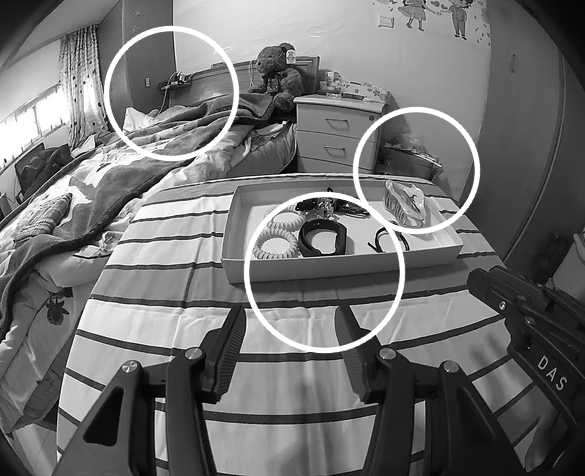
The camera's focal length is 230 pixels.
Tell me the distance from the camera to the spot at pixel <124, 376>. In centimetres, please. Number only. 5.7
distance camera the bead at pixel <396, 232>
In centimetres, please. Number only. 26.0
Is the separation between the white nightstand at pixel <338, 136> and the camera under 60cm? no
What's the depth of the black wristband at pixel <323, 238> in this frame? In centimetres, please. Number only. 26.6
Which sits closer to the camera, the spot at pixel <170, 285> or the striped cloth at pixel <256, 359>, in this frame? striped cloth at pixel <256, 359>
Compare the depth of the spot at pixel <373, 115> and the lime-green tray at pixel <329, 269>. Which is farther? spot at pixel <373, 115>
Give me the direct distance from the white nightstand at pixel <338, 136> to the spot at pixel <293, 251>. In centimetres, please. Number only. 88.0
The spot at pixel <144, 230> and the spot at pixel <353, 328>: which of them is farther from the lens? spot at pixel <144, 230>
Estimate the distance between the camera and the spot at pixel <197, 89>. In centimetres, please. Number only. 141.6
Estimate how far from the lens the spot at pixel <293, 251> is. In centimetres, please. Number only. 24.0
